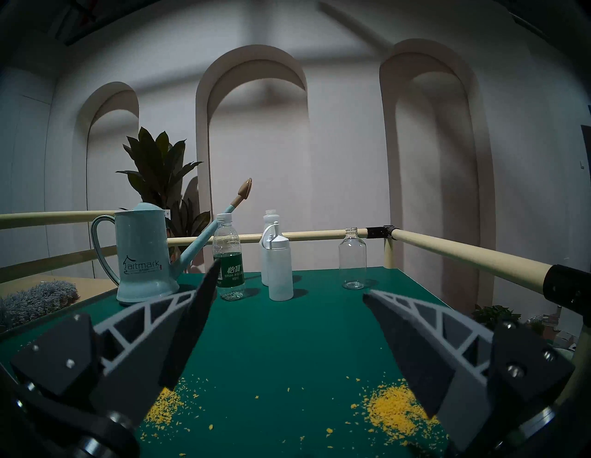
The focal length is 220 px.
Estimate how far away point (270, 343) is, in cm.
30.3
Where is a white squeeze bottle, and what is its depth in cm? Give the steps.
Pixel: (278, 253)
Opposite edges: (266, 262), (291, 259)
Apparent size = √((291 - 266)² + (262 - 259)²) = 25 px
Physical size ≈ 5.1 cm
Distance from the camera = focal length · physical size / apparent size = 220 · 5.1 / 25 = 44.9 cm
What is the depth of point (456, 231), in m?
1.598
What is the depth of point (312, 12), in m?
1.403
